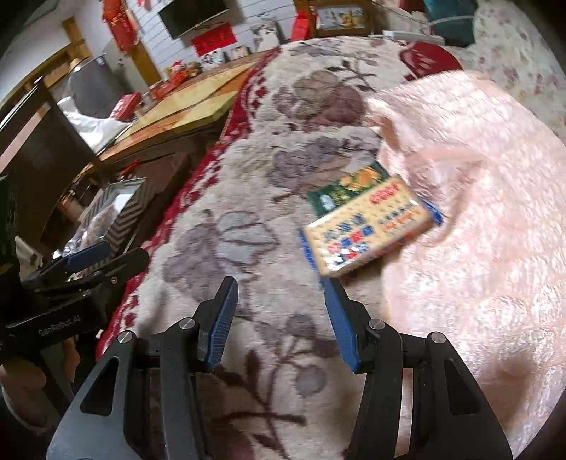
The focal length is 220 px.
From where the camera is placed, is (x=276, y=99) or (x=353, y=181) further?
(x=276, y=99)

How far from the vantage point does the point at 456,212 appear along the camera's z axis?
0.132 metres

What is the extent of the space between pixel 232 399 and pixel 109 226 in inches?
12.74

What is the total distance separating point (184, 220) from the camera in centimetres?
28.3

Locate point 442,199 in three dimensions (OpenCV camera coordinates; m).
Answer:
(0.128, -0.026, 0.136)

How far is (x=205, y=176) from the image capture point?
0.335m

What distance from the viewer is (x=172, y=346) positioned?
62 mm

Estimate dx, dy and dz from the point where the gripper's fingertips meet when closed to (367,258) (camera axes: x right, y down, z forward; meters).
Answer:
(0.066, -0.015, 0.031)

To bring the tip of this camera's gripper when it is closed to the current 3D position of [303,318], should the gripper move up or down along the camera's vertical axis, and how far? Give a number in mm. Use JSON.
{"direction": "down", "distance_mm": 31}

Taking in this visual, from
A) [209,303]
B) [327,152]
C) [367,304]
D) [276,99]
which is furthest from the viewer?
[276,99]

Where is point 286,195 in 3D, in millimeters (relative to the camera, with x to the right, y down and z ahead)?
(7, -42, 249)

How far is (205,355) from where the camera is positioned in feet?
0.212

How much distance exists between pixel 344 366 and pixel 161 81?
290.2cm

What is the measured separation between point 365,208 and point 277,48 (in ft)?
1.733

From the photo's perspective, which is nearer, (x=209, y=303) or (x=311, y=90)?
(x=209, y=303)

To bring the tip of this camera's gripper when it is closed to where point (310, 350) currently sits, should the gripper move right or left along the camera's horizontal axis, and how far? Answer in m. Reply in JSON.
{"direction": "right", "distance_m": 0.023}

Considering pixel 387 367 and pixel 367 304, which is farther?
pixel 367 304

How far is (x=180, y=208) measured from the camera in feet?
1.009

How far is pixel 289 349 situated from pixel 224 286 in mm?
90

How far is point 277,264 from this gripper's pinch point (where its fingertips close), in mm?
73

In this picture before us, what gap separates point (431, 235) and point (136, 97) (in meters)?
1.829

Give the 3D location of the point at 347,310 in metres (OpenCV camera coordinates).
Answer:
(0.029, 0.034, 0.088)

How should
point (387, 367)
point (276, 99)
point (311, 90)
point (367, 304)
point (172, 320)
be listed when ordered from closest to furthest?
point (387, 367)
point (367, 304)
point (172, 320)
point (311, 90)
point (276, 99)

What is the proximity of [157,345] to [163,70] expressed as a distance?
278.6cm

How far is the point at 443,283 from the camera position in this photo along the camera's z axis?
0.115 meters

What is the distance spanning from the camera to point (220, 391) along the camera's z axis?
0.472 feet

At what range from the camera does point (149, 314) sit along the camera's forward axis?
0.682ft
